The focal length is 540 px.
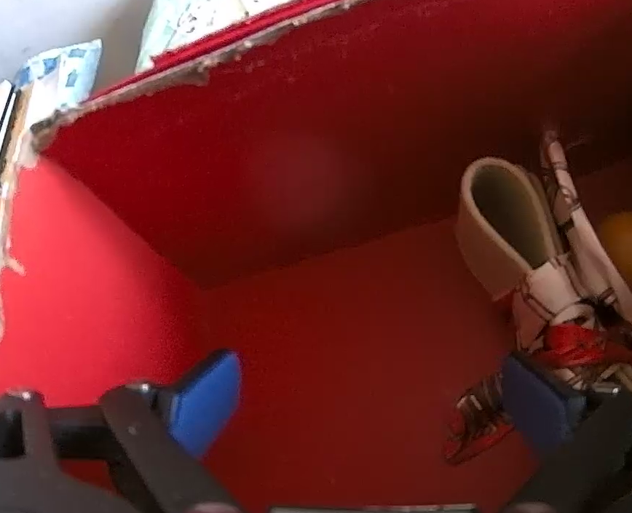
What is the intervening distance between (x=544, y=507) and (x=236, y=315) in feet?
0.67

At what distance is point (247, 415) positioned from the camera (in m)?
0.23

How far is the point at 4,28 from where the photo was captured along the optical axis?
0.53m

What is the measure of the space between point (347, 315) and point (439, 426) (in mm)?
64

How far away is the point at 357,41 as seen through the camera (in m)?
0.15

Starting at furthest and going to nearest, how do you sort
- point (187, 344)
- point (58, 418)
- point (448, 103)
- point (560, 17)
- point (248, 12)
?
point (248, 12) > point (187, 344) > point (448, 103) > point (560, 17) > point (58, 418)

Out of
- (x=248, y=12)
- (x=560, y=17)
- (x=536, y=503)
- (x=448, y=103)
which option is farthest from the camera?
(x=248, y=12)

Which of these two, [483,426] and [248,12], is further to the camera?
[248,12]

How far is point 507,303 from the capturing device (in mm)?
181

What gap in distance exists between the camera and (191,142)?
0.584 ft

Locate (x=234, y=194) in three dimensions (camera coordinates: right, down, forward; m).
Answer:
(-0.032, -0.023, 0.206)

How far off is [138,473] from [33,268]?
0.10m

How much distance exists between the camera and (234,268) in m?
0.25

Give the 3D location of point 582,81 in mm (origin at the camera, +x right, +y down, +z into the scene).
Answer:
(98, -65, 177)

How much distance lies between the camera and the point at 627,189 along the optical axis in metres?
0.21

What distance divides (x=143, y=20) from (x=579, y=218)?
0.56m

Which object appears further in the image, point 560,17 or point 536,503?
point 560,17

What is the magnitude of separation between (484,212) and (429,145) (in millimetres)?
33

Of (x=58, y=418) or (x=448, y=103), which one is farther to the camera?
(x=448, y=103)

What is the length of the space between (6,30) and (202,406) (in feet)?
2.02

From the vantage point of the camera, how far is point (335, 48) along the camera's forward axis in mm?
154

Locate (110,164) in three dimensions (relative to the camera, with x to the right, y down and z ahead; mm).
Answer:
(-73, -31, 180)

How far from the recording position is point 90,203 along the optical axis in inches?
7.42
